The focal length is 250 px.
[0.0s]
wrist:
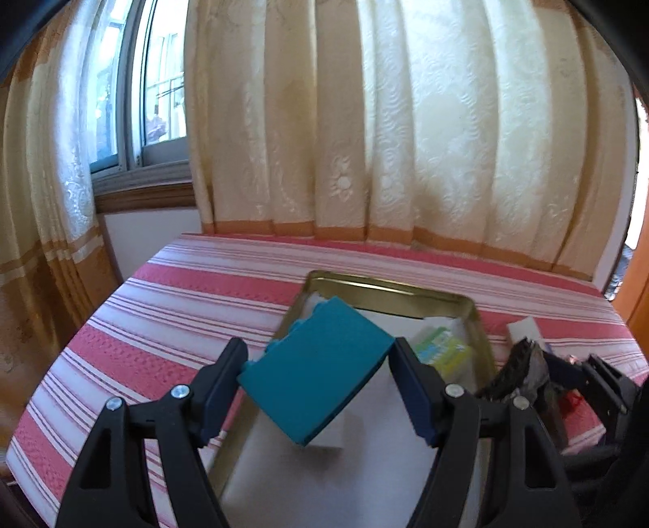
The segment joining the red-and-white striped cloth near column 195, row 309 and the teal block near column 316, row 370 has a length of 249 mm.
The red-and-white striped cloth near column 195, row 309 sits 290 mm from the camera.
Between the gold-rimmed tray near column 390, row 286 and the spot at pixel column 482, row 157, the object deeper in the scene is the spot at pixel column 482, row 157.
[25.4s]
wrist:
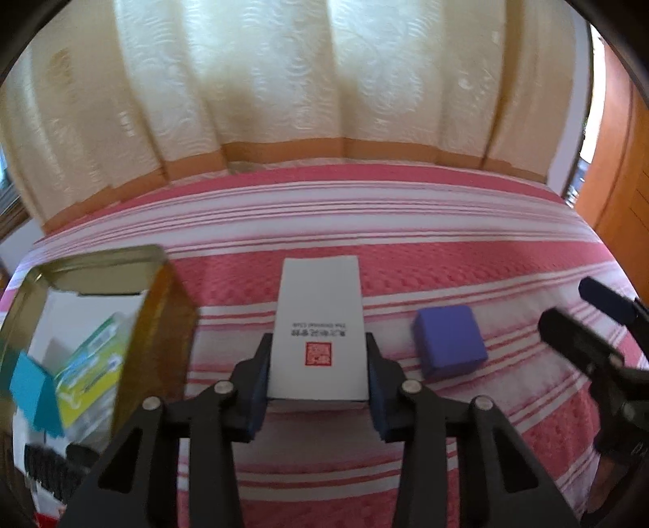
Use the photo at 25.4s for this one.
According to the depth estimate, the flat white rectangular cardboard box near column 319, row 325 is 106 mm from the camera.
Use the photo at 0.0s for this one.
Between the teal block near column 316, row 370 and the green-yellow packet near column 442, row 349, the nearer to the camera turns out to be the teal block.
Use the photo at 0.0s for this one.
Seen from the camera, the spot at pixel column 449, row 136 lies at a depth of 330 mm.
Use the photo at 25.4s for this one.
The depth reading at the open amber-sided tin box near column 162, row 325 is 112 mm.
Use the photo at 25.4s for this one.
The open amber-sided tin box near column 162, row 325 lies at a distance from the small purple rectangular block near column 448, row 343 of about 153 mm.
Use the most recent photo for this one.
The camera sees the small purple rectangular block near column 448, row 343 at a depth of 117 mm.
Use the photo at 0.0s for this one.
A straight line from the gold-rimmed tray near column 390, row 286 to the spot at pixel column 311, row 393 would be 204 mm long.
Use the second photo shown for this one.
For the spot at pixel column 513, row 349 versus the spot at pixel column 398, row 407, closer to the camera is the spot at pixel column 398, row 407.
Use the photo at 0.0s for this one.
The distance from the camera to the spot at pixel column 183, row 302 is 300 mm.
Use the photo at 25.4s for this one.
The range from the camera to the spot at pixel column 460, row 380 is 120 mm.
